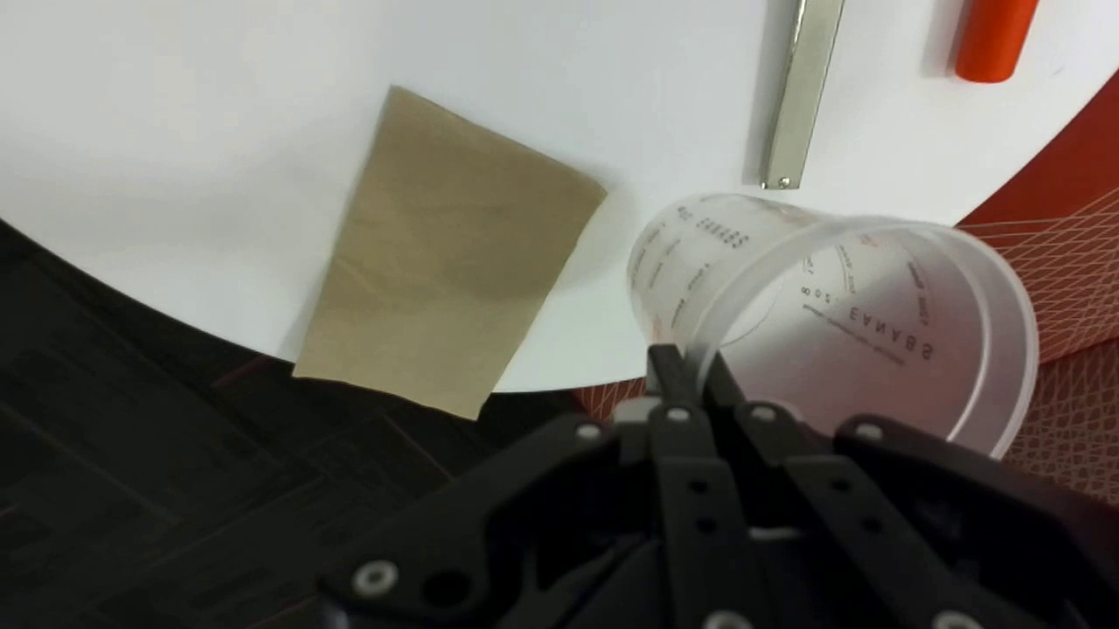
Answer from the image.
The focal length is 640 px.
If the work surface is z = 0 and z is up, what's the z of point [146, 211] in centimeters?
0.0
